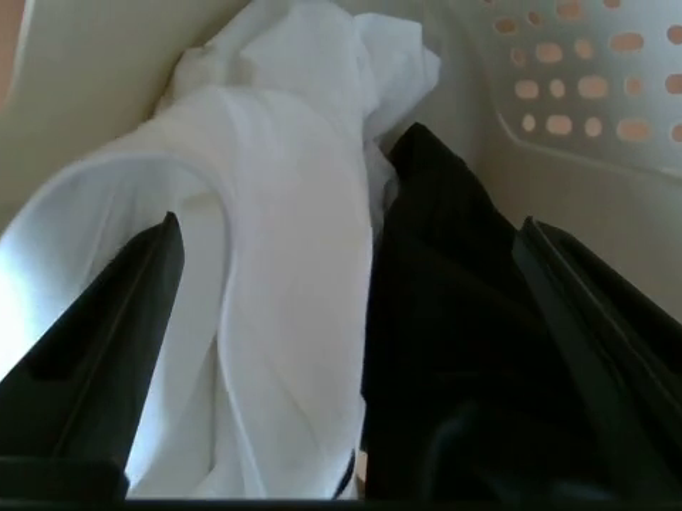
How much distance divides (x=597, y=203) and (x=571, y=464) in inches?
9.56

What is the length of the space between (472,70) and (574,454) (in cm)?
37.2

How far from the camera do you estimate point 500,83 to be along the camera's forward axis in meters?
0.444

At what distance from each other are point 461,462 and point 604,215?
0.808 ft

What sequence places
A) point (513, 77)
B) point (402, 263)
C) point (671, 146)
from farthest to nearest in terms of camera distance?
1. point (513, 77)
2. point (671, 146)
3. point (402, 263)

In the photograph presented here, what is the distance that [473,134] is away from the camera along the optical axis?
0.471 metres

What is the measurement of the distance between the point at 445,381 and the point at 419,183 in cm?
16.1

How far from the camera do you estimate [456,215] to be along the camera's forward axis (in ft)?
1.060

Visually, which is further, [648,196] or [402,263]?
[648,196]

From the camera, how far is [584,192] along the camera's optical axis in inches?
14.88

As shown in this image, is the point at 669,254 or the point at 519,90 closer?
the point at 669,254

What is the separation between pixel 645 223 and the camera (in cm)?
33.4

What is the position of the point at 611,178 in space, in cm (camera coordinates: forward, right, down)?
(36.4, 20.7, -6.0)

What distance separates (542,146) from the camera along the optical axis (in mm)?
424

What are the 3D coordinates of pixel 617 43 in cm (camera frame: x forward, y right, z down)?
(34.3, 20.0, -15.4)

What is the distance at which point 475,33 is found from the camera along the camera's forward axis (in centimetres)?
43.1

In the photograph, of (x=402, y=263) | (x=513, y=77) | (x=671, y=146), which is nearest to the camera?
(x=402, y=263)

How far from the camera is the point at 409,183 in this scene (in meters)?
0.342

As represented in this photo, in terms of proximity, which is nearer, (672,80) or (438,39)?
(672,80)

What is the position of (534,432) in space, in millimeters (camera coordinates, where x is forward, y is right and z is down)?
(198, 81, 74)

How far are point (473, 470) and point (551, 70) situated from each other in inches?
13.43

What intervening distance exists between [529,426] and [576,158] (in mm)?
273

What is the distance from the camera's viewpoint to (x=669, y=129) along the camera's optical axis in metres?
0.334
